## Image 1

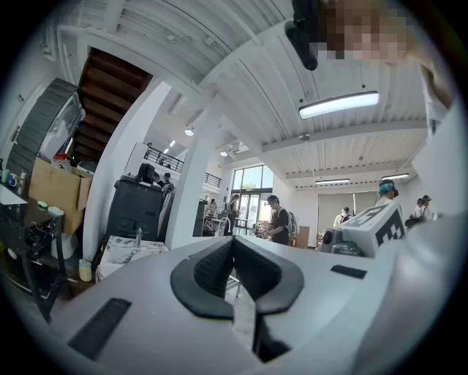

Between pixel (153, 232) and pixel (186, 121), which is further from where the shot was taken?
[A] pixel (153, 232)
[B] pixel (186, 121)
B
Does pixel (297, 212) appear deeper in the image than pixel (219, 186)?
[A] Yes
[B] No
B
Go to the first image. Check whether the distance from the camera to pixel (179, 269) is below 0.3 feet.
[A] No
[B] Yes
B
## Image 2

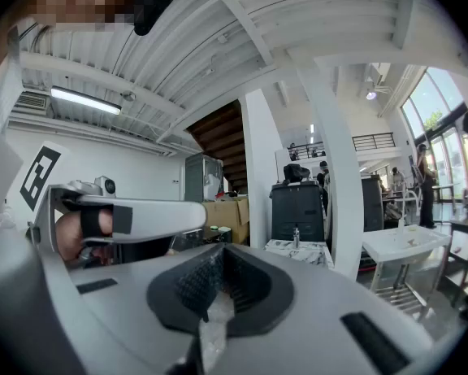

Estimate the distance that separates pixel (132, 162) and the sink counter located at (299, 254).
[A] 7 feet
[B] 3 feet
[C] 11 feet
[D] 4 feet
C
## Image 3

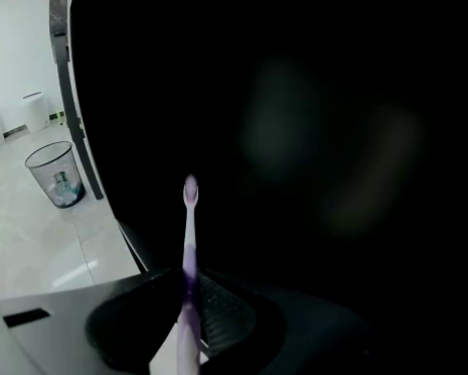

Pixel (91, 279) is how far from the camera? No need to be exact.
1 foot.
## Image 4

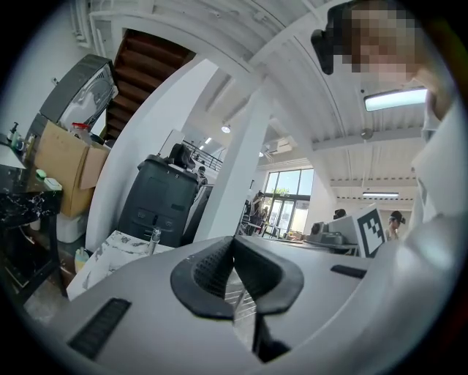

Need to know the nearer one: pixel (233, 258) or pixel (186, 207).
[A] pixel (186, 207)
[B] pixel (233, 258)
B
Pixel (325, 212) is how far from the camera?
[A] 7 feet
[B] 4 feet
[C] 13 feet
C
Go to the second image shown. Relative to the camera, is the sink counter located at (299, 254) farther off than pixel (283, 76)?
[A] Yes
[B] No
B
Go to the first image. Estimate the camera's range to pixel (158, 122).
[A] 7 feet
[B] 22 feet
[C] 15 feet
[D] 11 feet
C
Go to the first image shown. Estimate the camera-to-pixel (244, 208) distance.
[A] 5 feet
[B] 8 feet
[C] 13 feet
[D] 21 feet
D
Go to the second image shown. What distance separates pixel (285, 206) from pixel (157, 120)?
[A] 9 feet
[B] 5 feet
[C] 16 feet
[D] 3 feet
A
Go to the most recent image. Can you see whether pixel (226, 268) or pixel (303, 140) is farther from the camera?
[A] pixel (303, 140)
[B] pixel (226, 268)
A
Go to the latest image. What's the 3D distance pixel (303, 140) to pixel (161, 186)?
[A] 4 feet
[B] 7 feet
B
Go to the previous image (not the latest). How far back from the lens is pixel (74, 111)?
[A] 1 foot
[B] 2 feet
A
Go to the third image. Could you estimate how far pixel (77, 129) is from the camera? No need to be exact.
1 foot.
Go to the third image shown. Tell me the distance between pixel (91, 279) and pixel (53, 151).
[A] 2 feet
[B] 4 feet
A
